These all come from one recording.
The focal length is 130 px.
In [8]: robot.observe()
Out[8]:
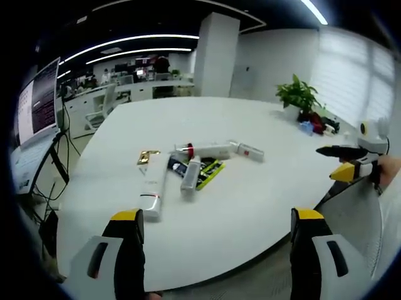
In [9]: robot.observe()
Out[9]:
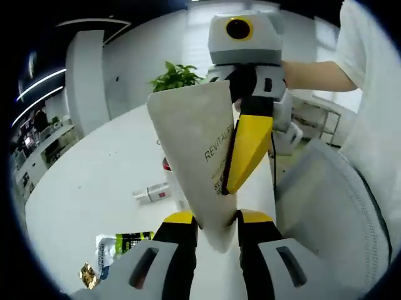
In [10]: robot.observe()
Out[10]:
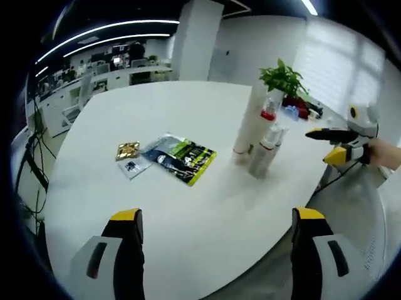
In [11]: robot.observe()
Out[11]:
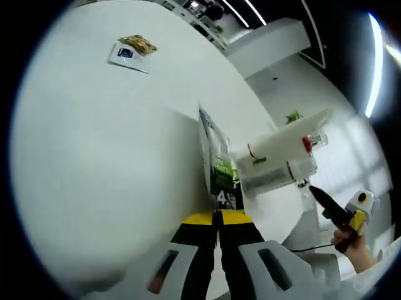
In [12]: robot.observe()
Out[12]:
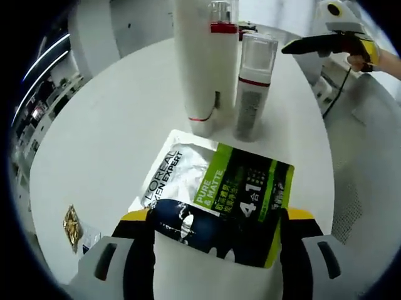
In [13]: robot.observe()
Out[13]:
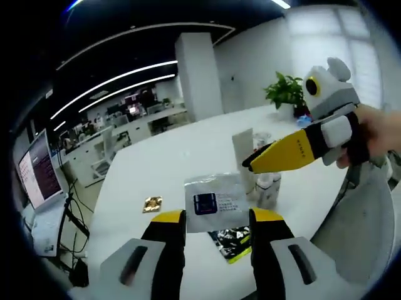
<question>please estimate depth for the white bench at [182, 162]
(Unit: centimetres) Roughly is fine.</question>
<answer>Approximately 57 cm.</answer>
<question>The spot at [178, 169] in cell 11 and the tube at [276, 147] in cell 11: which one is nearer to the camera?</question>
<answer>The spot at [178, 169] in cell 11 is closer to the camera.</answer>
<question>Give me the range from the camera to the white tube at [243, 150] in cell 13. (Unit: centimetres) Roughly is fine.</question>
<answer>Roughly 26 cm.</answer>
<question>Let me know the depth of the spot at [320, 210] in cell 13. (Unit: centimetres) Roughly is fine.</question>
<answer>I'd say 23 cm.</answer>
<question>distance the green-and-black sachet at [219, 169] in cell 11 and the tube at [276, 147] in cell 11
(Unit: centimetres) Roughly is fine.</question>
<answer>It comes to 11 cm.</answer>
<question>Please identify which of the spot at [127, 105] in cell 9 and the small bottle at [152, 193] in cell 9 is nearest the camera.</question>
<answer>The nearer one is the small bottle at [152, 193] in cell 9.</answer>
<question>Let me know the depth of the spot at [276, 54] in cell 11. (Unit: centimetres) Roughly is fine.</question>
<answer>I'd estimate 191 cm.</answer>
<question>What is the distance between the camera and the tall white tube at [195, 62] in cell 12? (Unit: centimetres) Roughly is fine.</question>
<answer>About 9 cm from the camera.</answer>
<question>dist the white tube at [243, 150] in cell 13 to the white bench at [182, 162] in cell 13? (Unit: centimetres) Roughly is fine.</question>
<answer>I'd say 37 cm.</answer>
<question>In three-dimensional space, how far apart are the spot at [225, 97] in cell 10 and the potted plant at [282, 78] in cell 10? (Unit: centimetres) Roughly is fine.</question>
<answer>They're about 54 cm apart.</answer>
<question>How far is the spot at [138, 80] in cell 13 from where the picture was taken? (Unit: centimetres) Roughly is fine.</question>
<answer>Its depth is about 406 cm.</answer>
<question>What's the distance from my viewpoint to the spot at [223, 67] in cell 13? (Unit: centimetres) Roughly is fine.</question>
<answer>About 301 cm from the camera.</answer>
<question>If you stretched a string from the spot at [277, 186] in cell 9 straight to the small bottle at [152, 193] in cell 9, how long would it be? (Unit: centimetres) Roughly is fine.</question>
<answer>I get 31 cm.</answer>
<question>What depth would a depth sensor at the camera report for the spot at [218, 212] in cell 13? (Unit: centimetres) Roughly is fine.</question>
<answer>I'd estimate 12 cm.</answer>
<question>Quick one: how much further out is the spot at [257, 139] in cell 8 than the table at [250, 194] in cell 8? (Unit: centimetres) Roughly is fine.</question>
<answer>Depth difference is 24 cm.</answer>
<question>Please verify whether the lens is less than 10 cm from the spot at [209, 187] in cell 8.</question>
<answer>No.</answer>
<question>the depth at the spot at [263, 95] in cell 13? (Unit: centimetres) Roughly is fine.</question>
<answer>Approximately 244 cm.</answer>
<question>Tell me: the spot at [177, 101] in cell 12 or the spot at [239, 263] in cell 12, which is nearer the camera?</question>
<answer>That's the spot at [239, 263] in cell 12.</answer>
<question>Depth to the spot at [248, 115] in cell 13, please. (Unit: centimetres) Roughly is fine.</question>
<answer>115 cm from the camera.</answer>
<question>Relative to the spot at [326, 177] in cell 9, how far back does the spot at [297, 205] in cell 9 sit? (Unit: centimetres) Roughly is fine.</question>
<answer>I'd say 5 cm.</answer>
